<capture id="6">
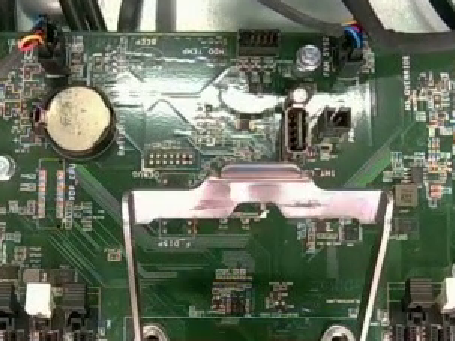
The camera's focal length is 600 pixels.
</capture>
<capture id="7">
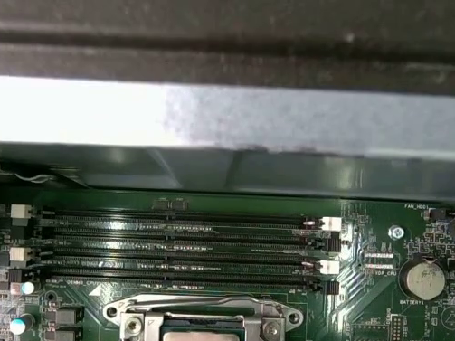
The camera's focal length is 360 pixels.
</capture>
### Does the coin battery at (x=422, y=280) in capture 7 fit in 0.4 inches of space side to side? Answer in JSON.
{"value": false}

